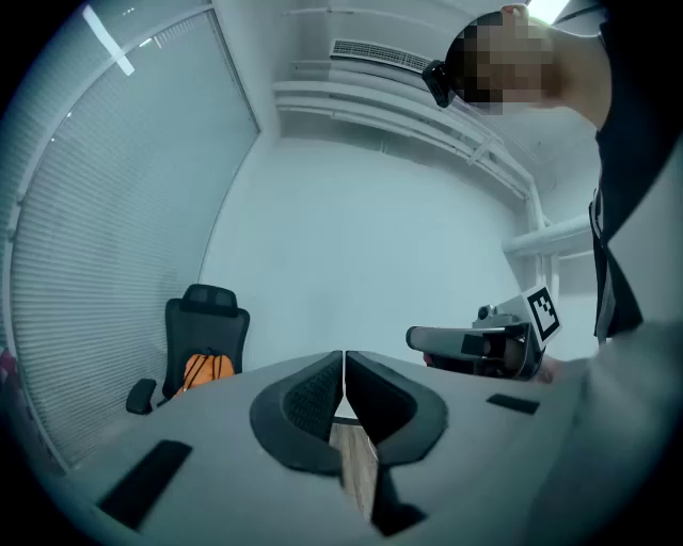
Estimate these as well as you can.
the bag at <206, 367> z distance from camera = 24.0 inches
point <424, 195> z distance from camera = 54.2 inches
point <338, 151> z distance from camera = 54.9 inches
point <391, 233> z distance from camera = 50.8 inches
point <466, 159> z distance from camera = 47.2 inches
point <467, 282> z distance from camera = 50.4 inches
